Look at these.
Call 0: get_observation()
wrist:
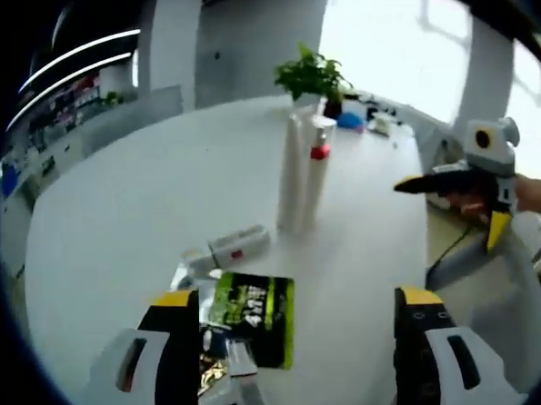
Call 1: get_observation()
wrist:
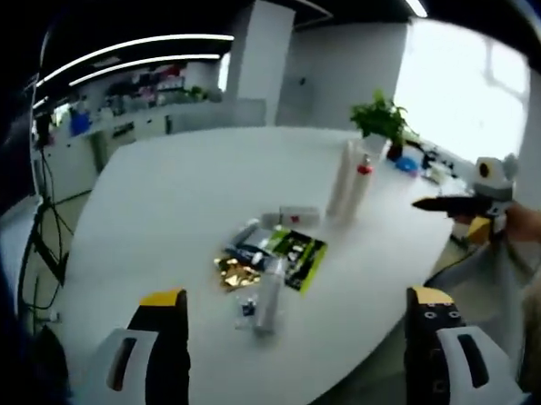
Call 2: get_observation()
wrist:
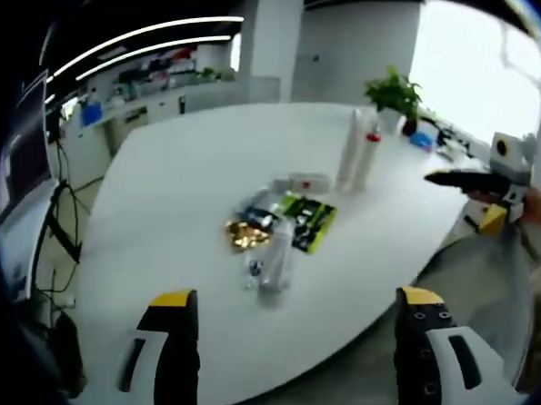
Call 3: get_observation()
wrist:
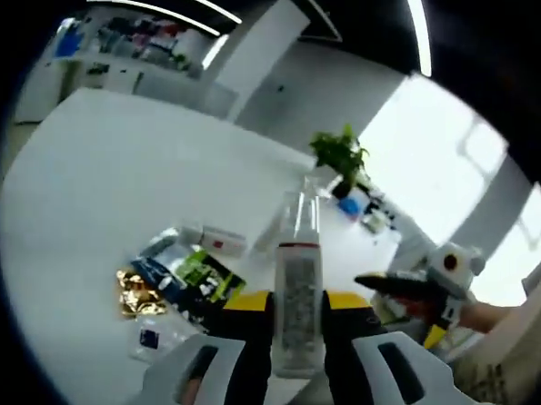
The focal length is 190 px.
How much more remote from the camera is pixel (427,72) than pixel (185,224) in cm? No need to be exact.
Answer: Around 103 cm
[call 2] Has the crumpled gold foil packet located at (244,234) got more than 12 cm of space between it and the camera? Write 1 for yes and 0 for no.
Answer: 1
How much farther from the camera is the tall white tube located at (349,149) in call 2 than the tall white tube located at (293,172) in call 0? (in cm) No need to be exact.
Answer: 12 cm
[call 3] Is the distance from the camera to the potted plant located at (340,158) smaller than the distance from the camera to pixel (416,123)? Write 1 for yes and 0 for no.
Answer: 1
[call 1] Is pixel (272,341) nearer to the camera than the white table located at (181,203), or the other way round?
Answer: Pixel (272,341)
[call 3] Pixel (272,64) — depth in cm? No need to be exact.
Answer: Around 228 cm
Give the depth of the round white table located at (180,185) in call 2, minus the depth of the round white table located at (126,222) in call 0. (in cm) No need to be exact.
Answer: 11 cm
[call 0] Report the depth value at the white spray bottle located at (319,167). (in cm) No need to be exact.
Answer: Around 25 cm
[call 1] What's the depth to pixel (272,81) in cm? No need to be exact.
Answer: Around 245 cm
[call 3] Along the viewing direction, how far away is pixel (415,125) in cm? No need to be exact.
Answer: Around 170 cm
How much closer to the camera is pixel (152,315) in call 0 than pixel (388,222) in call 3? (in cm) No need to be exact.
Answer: 109 cm
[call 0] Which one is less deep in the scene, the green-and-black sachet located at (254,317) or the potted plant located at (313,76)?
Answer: The green-and-black sachet
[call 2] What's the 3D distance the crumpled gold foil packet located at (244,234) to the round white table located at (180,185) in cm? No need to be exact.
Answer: Around 21 cm
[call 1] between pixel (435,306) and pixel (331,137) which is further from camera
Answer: Pixel (331,137)
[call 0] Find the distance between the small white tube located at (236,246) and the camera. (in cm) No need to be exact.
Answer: Around 24 cm
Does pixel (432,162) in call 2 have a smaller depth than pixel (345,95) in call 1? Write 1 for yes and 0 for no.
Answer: 1
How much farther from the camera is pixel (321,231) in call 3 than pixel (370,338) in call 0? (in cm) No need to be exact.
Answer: 46 cm
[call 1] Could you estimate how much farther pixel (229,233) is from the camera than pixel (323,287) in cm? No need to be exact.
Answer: Around 9 cm
